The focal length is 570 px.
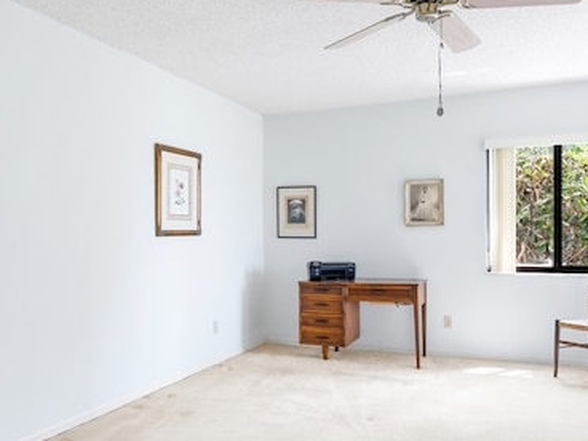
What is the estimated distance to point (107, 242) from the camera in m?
3.77

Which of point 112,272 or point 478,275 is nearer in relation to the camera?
point 112,272

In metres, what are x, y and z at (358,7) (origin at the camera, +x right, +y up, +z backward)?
(0.36, 1.19, -3.19)

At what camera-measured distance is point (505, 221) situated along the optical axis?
202 inches

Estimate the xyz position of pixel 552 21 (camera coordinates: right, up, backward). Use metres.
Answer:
(1.55, 1.19, -3.44)

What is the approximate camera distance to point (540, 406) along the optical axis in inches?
147

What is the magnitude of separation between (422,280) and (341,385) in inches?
59.5

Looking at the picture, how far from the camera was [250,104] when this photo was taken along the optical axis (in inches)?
218

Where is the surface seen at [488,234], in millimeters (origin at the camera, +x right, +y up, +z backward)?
(1773, -126, -5192)

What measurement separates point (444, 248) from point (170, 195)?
257 cm

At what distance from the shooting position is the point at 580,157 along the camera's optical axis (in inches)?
199

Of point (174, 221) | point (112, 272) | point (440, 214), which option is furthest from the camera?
point (440, 214)

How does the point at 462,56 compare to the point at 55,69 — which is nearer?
the point at 55,69

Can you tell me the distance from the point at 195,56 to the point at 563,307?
12.0 ft

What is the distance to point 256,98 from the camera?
5.29 m

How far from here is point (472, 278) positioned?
519cm

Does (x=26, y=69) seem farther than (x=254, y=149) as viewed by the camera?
No

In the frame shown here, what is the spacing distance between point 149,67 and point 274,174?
6.77 feet

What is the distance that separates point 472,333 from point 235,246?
2341 mm

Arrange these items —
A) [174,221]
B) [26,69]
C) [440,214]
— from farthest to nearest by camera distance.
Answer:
[440,214] > [174,221] > [26,69]

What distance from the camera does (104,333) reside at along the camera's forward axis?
372 centimetres

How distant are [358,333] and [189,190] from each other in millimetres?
2188

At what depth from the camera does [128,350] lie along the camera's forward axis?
12.9 feet
